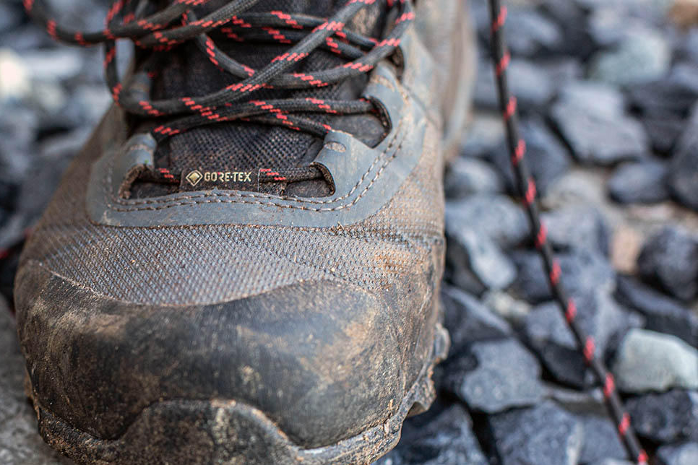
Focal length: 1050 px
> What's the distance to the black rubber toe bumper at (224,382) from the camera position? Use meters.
0.234m
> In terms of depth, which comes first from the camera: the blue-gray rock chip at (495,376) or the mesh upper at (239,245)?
the mesh upper
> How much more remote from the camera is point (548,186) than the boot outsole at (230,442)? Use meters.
0.210m
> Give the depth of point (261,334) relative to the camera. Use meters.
0.238m
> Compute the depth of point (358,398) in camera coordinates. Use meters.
0.248m
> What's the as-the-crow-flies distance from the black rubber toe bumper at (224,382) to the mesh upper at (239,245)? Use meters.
0.037m
